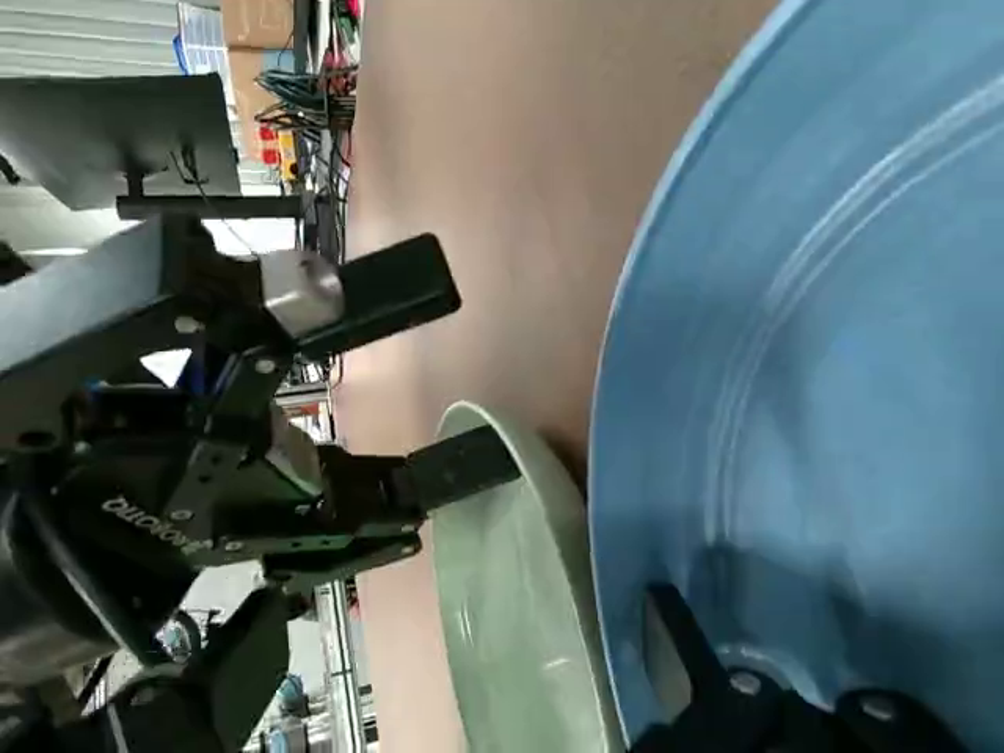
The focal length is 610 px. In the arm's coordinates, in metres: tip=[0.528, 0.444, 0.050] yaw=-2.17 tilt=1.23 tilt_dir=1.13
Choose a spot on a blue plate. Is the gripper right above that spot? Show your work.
Blue plate: pixel (796, 451)
Spot straight below the gripper: (564, 571)
Error right in the picture ≈ 0.047 m
Error up in the picture ≈ 0.049 m
Picture right, in the arm's axes = (cos(yaw), sin(yaw)) = (cos(-2.17), sin(-2.17)) = (-0.564, -0.826)
Picture up, in the arm's axes = (-sin(yaw), cos(yaw)) = (0.826, -0.564)
Move = error right × picture right + error up × picture up = 0.047 × (-0.564, -0.826) + 0.049 × (0.826, -0.564) = (0.014, -0.066) m
Goal = tip + move = (0.528, 0.444) + (0.014, -0.066) = (0.542, 0.378) m
Length of the move = √(0.014² + (-0.066)²) = 0.067 m
Lined up (within 0.02 m)? 0.067 ≥ 0.02, so no
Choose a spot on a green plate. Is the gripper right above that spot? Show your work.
Green plate: pixel (510, 549)
Spot straight below the gripper: (564, 571)
Error right in the picture ≈ -0.099 m
Error up in the picture ≈ -0.053 m, ignoring height (the point only appears above the landing spot because of the viewpoint)
Picture right, in the arm's axes = (cos(yaw), sin(yaw)) = (cos(-2.17), sin(-2.17)) = (-0.564, -0.826)
Picture up, in the arm's axes = (-sin(yaw), cos(yaw)) = (0.826, -0.564)
Move = error right × picture right + error up × picture up = -0.099 × (-0.564, -0.826) + (-0.053) × (0.826, -0.564) = (0.012, 0.112) m
Goal = tip + move = (0.528, 0.444) + (0.012, 0.112) = (0.540, 0.556) m
Length of the move = √(0.012² + 0.112²) = 0.113 m
Lined up (within 0.02 m)? 0.113 ≥ 0.02, so no
